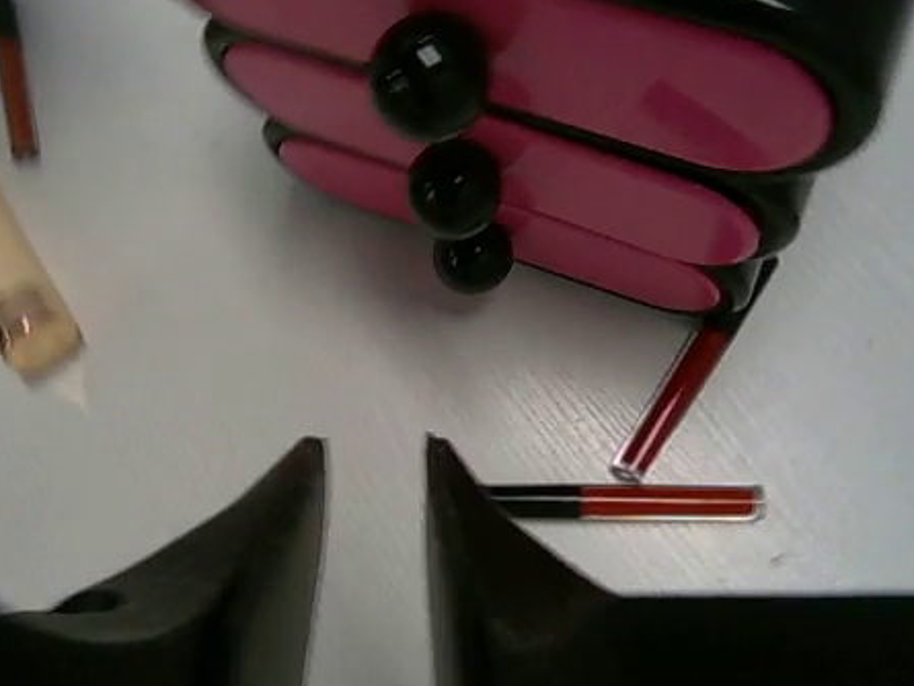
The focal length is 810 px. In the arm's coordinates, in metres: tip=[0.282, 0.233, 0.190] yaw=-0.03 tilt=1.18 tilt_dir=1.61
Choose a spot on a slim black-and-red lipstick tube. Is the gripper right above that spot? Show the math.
Slim black-and-red lipstick tube: at (703, 354)
Where the gripper would land: (460, 535)
Offset right in the picture ≈ 0.096 m
Offset up in the picture ≈ 0.067 m
Picture right, in the arm's axes = (cos(yaw), sin(yaw)) = (cos(-0.03), sin(-0.03)) = (1.000, -0.030)
Picture up, in the arm's axes = (-sin(yaw), cos(yaw)) = (0.030, 1.000)
Move = offset right · picture right + offset up · picture up = 0.096 · (1.000, -0.030) + 0.067 · (0.030, 1.000) = (0.098, 0.064) m
Target = tip + move = (0.282, 0.233) + (0.098, 0.064) = (0.380, 0.297) m
Length of the move = √(0.098² + 0.064²) = 0.117 m
Lined up (within 0.02 m)? 0.117 ≥ 0.02, so no
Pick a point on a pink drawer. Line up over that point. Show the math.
Pink drawer: at (670, 87)
Where the gripper would land: (460, 535)
Offset right in the picture ≈ 0.063 m
Offset up in the picture ≈ 0.087 m
Picture right, in the arm's axes = (cos(yaw), sin(yaw)) = (cos(-0.03), sin(-0.03)) = (1.000, -0.030)
Picture up, in the arm's axes = (-sin(yaw), cos(yaw)) = (0.030, 1.000)
Move = offset right · picture right + offset up · picture up = 0.063 · (1.000, -0.030) + 0.087 · (0.030, 1.000) = (0.066, 0.085) m
Target = tip + move = (0.282, 0.233) + (0.066, 0.085) = (0.348, 0.318) m
Length of the move = √(0.066² + 0.085²) = 0.108 m
Lined up before moving (within 0.02 m)? 0.108 ≥ 0.02, so no
